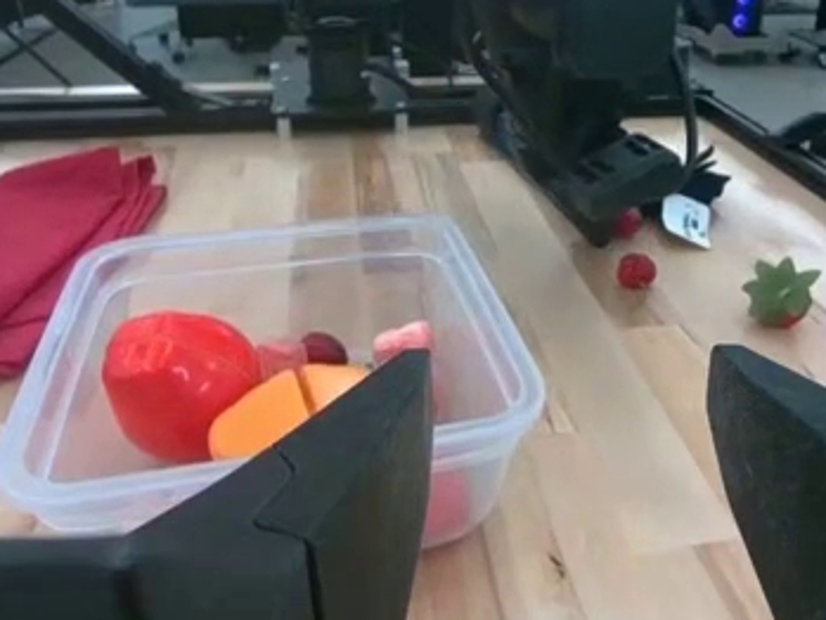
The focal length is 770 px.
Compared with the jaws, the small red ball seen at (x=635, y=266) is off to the right.
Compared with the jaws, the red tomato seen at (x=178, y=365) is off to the left.
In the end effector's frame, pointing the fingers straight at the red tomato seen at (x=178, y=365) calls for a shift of 134 millimetres to the left and 92 millimetres down.
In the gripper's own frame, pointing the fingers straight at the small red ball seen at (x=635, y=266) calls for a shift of 70 millimetres to the right and 120 millimetres down.
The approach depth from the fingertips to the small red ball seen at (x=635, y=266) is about 332 millimetres.
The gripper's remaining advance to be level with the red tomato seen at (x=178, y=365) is 163 millimetres.
